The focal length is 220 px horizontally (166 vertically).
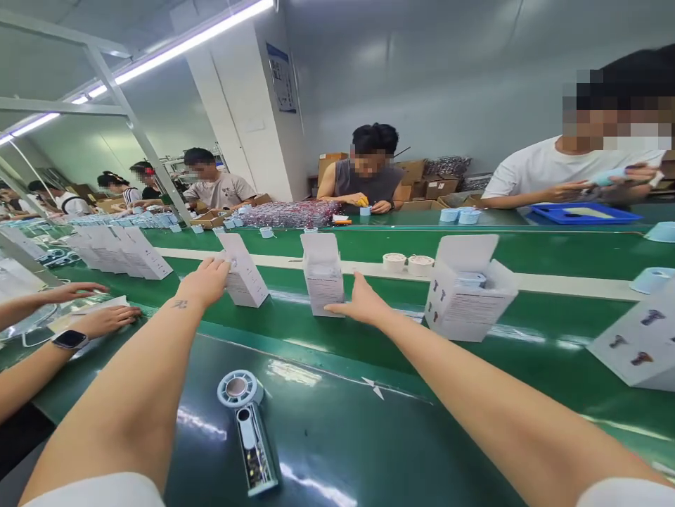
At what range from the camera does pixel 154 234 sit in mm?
1386

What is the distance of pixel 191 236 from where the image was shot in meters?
1.300

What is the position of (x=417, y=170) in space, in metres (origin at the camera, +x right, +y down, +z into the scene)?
(0.943, -1.346, 3.057)

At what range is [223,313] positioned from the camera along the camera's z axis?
20.88 inches

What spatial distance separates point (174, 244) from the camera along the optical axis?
1.377 meters

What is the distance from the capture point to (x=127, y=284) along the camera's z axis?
75.2 centimetres

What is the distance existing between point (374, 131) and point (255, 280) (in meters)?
0.915

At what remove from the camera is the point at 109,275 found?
795mm

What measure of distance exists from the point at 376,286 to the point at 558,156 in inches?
39.11

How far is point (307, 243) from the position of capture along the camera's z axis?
442 mm

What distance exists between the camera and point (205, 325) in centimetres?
48.2

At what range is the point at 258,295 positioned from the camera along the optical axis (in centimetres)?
53.7

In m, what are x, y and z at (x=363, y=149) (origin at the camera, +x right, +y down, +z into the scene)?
(0.100, -0.580, 0.990)

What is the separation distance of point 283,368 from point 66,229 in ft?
10.819

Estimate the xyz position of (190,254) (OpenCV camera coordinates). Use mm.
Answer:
(-636, 4, 853)

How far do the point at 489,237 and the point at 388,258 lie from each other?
28.0 centimetres

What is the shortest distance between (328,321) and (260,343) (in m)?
0.169
